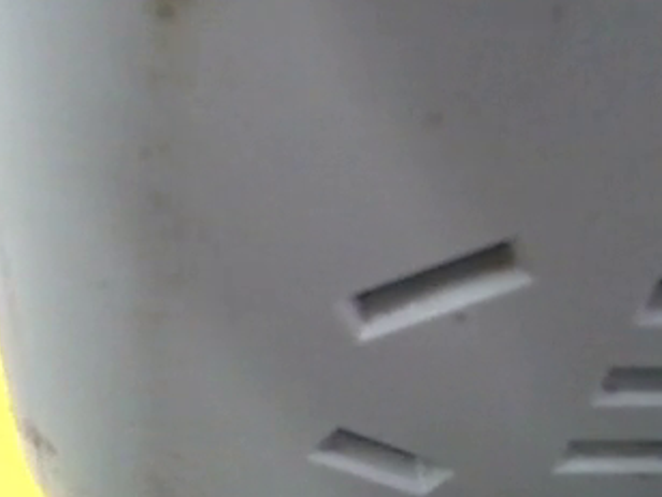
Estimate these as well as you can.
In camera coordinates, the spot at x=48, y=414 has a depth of five centimetres.
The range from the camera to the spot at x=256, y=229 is four centimetres.
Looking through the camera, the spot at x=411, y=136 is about four centimetres away.
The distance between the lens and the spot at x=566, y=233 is four centimetres.
